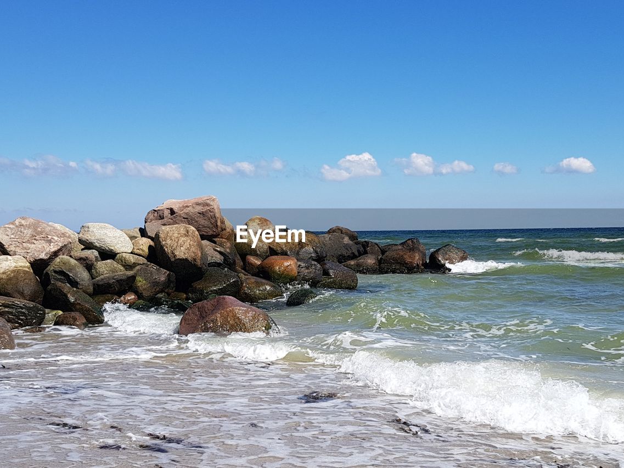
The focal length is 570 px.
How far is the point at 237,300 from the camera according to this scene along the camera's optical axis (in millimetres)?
10847

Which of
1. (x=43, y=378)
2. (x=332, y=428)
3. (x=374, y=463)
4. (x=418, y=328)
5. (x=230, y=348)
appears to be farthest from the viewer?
(x=418, y=328)

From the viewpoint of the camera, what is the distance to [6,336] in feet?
31.2

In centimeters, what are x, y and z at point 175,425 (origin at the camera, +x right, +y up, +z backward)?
(-129, -180, -542)

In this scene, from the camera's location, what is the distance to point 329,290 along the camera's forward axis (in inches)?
678

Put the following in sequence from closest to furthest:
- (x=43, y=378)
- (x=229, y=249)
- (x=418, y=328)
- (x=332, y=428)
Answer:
1. (x=332, y=428)
2. (x=43, y=378)
3. (x=418, y=328)
4. (x=229, y=249)

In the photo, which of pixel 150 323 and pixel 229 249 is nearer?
pixel 150 323

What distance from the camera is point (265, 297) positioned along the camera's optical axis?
1534cm

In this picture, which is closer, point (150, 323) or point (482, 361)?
point (482, 361)

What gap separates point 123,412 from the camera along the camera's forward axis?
5833mm

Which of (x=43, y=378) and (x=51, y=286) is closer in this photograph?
(x=43, y=378)

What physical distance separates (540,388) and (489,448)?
74.4 inches

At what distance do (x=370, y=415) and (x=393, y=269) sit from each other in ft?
55.6

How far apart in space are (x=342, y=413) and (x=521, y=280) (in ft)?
49.0

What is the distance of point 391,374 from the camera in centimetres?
731

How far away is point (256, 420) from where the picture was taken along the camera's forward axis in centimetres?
562

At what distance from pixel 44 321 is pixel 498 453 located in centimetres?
1005

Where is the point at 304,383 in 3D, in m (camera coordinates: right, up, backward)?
(-0.09, -1.89, -7.24)

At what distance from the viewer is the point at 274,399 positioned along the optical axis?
21.1 feet

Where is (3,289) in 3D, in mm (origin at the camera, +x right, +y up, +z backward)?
(-6883, -1239, -12956)

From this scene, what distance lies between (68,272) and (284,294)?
5.61 m

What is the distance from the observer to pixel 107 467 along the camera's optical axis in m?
4.31

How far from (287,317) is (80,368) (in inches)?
212
